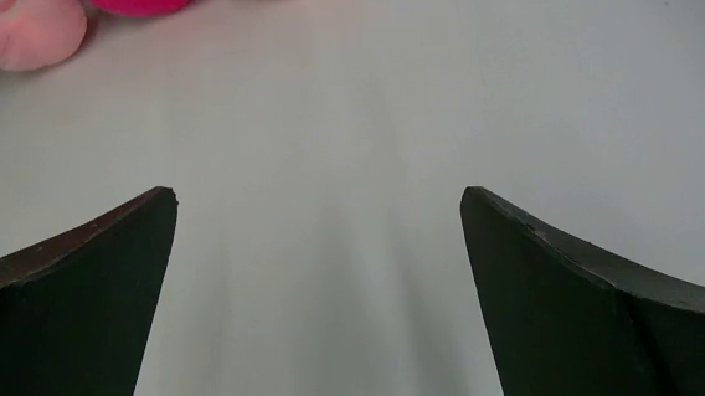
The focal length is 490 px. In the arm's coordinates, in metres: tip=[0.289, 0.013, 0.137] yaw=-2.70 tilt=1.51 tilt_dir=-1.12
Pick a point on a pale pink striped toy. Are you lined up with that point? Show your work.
Pale pink striped toy: at (11, 15)
Where the gripper would land if lowered straight down: (373, 309)
Offset right in the picture ≈ -0.251 m
Offset up in the picture ≈ 0.211 m
Picture right, in the arm's axes = (cos(yaw), sin(yaw)) = (cos(-2.70), sin(-2.70)) = (-0.904, -0.427)
Picture up, in the arm's axes = (-sin(yaw), cos(yaw)) = (0.427, -0.904)
Move = offset right × picture right + offset up × picture up = -0.251 × (-0.904, -0.427) + 0.211 × (0.427, -0.904) = (0.317, -0.084) m
Goal = tip + move = (0.289, 0.013) + (0.317, -0.084) = (0.606, -0.071) m
Distance to move = √(0.317² + (-0.084)²) = 0.328 m
Lined up (within 0.02 m)? 0.328 ≥ 0.02, so no
